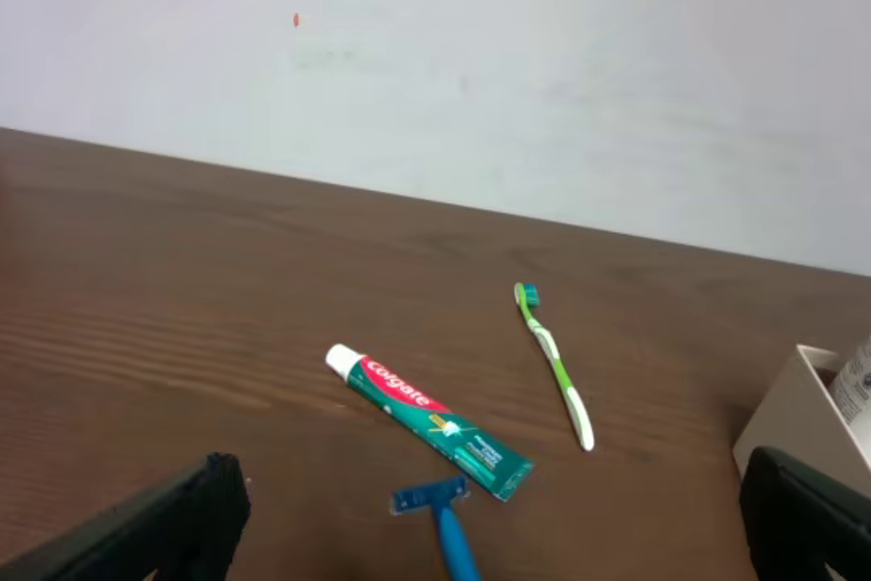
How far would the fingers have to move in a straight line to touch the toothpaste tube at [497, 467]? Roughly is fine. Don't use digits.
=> Twenty-one centimetres
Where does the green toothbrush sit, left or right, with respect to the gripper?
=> Right
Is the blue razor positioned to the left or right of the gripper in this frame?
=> Left
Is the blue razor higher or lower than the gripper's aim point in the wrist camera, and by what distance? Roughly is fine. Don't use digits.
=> Down: fifteen centimetres
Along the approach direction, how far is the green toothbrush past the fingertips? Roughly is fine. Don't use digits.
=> Thirty-four centimetres
